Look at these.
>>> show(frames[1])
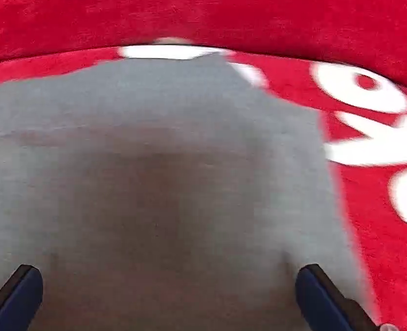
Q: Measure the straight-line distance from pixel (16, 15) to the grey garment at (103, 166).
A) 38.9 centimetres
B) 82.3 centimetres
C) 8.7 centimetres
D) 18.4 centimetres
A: D
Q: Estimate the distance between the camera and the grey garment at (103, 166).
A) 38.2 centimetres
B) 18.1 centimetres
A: B
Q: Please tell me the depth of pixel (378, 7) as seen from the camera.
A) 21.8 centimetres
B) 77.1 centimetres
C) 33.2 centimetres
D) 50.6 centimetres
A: A
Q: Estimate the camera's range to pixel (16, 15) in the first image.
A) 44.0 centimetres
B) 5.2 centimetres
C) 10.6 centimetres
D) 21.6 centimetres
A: D
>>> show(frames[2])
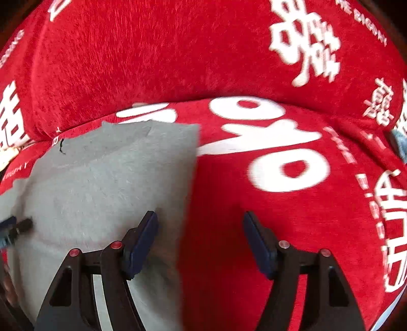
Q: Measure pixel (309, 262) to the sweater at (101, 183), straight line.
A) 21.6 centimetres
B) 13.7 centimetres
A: A
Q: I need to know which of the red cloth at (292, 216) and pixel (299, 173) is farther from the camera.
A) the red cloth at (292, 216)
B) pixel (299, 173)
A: B
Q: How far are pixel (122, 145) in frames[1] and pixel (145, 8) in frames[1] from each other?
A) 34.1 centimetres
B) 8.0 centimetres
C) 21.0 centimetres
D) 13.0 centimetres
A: D
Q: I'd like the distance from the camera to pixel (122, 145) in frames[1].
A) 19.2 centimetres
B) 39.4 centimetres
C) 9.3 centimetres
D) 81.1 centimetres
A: A
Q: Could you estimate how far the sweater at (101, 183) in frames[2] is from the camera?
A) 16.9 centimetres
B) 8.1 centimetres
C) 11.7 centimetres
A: A
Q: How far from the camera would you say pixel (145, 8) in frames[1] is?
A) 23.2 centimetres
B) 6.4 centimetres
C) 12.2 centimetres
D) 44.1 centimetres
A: A
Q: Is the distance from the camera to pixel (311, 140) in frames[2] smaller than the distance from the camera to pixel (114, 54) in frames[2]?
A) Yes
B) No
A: B
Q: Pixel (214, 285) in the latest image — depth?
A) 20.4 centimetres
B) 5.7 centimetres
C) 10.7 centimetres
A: C
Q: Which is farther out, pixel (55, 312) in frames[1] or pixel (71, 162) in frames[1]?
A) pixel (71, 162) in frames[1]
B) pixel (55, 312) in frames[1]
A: A
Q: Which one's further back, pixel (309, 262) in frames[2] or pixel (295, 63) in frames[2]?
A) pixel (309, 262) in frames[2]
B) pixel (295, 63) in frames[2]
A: B
